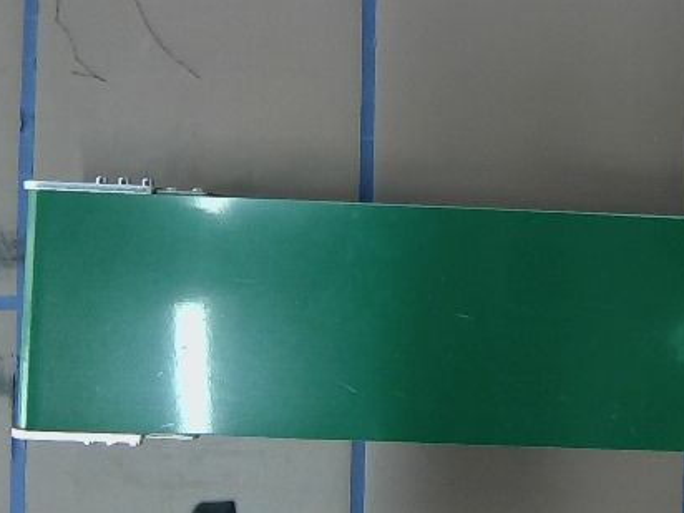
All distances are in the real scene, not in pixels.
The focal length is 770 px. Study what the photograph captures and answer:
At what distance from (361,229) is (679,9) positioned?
0.29 meters

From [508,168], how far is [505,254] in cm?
9.4

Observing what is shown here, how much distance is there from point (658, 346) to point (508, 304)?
0.10m

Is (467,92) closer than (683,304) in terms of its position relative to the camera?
No

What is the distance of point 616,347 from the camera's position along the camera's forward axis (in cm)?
47.1

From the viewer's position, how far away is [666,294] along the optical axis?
46.8 centimetres

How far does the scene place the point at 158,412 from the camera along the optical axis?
49.2 cm

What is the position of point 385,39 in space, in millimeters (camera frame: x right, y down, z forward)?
(32, -156, 547)

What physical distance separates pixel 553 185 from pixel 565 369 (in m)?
0.14

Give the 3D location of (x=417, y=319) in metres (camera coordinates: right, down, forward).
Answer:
(0.047, 0.040, 0.480)

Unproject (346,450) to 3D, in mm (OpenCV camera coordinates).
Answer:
(3, 139, 555)

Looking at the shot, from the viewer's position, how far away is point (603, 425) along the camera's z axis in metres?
0.47

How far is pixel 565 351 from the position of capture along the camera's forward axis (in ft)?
1.55

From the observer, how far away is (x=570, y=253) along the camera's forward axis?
0.47 metres

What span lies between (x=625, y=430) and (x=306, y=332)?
0.21m

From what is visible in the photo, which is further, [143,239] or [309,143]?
[309,143]

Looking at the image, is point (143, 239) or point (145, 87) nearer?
point (143, 239)

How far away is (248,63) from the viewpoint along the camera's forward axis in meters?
0.55

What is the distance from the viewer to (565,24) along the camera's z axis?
538mm

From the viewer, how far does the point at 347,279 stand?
48.3 cm

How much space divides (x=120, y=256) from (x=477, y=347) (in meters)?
0.23
